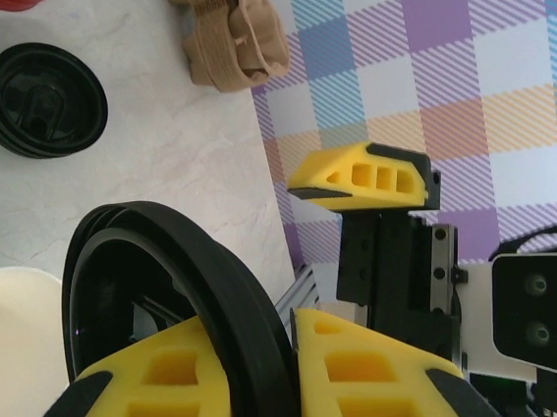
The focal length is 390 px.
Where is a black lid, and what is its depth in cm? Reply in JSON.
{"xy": [40, 102], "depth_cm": 30.8}
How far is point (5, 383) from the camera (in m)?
0.290
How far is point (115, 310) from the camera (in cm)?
11.7
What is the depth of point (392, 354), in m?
0.067
